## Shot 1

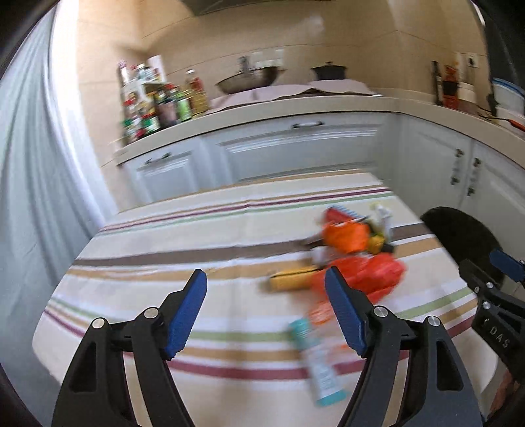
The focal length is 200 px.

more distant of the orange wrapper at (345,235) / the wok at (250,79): The wok.
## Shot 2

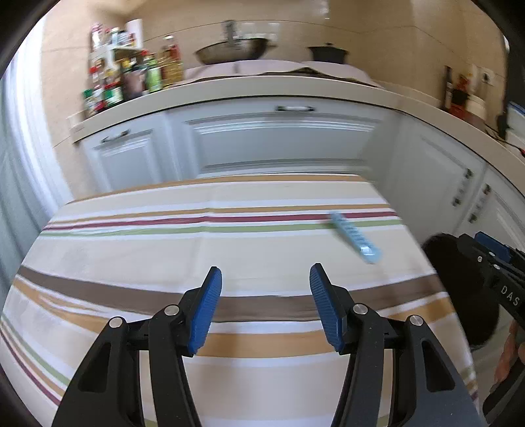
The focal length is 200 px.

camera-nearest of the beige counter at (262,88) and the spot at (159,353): The spot at (159,353).
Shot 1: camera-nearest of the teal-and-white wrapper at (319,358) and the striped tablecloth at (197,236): The teal-and-white wrapper.
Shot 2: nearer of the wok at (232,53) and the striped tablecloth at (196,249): The striped tablecloth.
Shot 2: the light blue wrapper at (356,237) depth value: 232 mm.
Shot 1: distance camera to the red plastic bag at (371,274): 169 mm.
